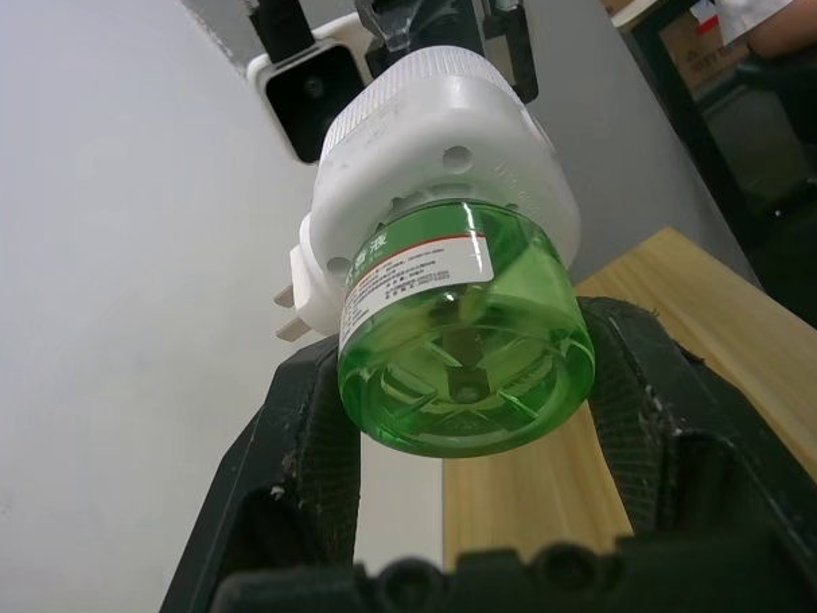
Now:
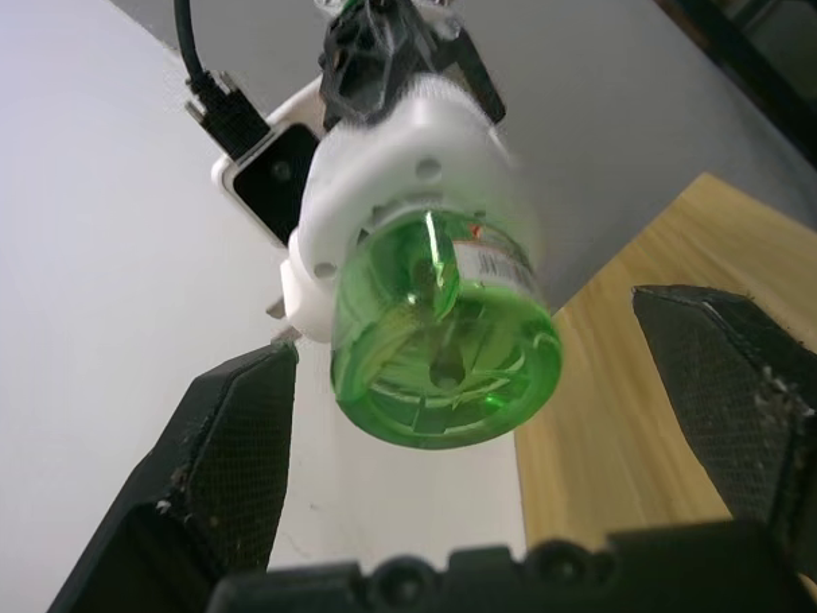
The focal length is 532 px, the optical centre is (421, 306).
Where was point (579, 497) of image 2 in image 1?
[507, 519]
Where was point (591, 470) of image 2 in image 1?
[523, 493]
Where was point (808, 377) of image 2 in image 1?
on the gripper
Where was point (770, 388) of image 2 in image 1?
on the gripper
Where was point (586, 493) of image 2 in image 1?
[514, 516]
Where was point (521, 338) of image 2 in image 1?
moved
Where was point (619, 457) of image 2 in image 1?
[554, 484]
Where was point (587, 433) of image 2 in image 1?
[523, 455]
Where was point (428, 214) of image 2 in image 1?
moved
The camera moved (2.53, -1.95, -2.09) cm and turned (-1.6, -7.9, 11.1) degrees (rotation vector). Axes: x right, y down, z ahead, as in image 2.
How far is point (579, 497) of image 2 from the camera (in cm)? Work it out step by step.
Match in image 1: (507, 519)
Lens distortion: small
Corrected for the turn = (507, 519) rotated by (1.6, 7.9, -11.1) degrees = (622, 481)
Shift in x = 622 - 579 = 43 px
Pixels from centre = 622 - 421 = 201 px
Depth = (focal length × move right - pixels from centre × move ahead) / shift = (532 × 2.53 - 201 × (-2.09)) / 43 = (1345.96 - (-420.09)) / 43 = 1766.05 / 43 = 41.1 cm
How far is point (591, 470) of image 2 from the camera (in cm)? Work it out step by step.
Match in image 1: (523, 493)
Lens distortion: small
Corrected for the turn = (523, 493) rotated by (1.6, 7.9, -11.1) degrees = (634, 453)
Shift in x = 634 - 591 = 43 px
Pixels from centre = 634 - 421 = 213 px
Depth = (focal length × move right - pixels from centre × move ahead) / shift = (532 × 2.53 - 213 × (-2.09)) / 43 = (1345.96 - (-445.17)) / 43 = 1791.13 / 43 = 41.7 cm
